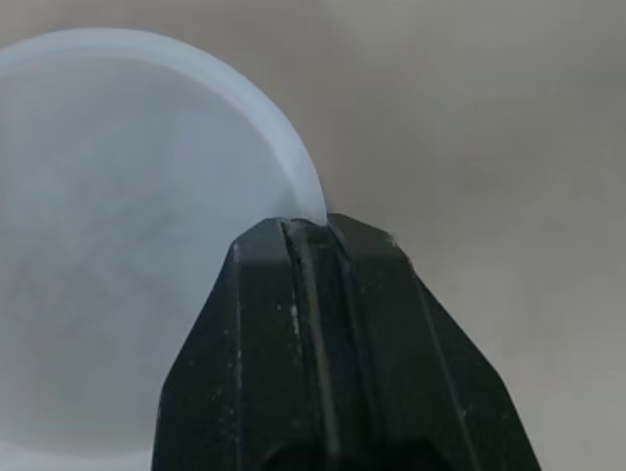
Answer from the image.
larger camera distance the point at (280,44) or the point at (356,395):
The point at (280,44)
depth to the point at (114,192):
10.5 cm
the point at (38,227) distance from viewpoint:
10.3 cm
distance the point at (584,153) to the point at (280,44):
5.2 cm
the point at (584,153) camera range:
10.8 cm
lens-to-point at (110,310) distance:
10.5 cm
